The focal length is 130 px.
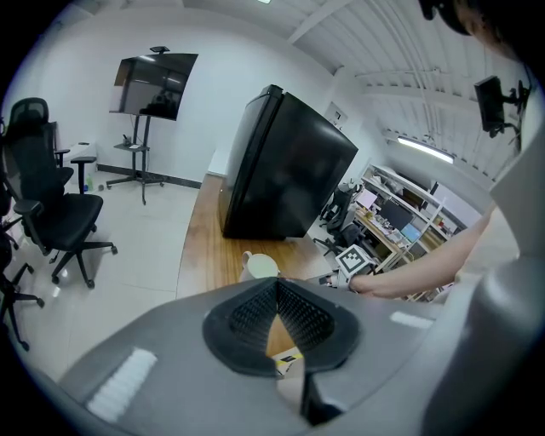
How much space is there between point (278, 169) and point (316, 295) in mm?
343

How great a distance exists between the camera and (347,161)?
16.49 inches

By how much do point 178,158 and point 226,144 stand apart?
0.76 m

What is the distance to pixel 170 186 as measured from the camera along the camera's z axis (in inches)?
66.24

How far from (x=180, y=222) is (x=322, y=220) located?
278.0cm

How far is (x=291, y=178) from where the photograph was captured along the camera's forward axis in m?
0.39

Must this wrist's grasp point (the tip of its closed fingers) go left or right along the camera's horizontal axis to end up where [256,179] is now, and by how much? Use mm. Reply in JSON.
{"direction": "left", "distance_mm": 58}

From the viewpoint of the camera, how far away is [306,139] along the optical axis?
322mm

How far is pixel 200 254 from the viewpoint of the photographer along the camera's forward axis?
1.161 feet

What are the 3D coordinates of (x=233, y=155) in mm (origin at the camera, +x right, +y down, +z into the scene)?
(-156, -239, 456)

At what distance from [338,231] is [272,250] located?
4.671 ft

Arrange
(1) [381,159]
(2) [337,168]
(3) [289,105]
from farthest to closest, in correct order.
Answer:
1. (1) [381,159]
2. (2) [337,168]
3. (3) [289,105]

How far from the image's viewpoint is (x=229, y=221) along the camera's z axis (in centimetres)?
41.7

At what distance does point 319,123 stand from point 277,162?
0.17m

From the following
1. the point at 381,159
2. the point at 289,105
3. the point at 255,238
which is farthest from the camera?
the point at 381,159

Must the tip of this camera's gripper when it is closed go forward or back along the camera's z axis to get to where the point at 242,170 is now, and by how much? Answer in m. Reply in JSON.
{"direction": "forward", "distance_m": 0.224}

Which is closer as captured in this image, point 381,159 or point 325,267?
point 325,267

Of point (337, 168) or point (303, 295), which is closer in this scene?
point (303, 295)

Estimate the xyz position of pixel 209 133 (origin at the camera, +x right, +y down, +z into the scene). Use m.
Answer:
(-0.906, -1.170, 1.491)

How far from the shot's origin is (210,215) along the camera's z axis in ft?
1.69

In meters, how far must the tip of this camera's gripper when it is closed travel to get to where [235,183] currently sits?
0.31

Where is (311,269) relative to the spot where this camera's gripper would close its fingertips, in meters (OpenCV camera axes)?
(0.146, 0.165, 0.395)

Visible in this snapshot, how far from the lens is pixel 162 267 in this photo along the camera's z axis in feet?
2.69

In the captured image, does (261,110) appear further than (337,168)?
No

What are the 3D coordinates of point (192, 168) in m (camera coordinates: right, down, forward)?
(-1.235, -0.748, 1.696)

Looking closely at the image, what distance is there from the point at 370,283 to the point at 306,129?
0.43 metres

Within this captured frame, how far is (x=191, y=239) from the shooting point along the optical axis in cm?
37.7
